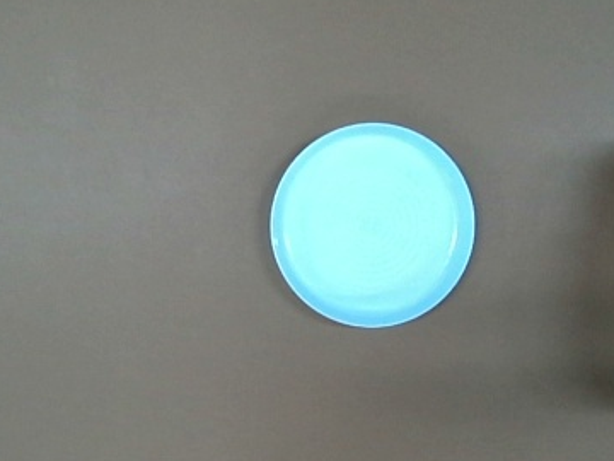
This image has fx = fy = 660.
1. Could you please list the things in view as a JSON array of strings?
["light blue round plate"]
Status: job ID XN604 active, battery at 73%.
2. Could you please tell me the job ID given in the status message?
The job ID is XN604.
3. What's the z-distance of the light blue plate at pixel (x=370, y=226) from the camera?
0.616 m
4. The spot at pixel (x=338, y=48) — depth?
0.622 m
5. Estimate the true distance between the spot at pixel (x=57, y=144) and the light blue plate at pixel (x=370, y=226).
0.303 m
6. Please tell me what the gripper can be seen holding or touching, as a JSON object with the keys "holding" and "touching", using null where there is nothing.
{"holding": null, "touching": null}
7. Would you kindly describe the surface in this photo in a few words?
A plain, grey-brown surface.
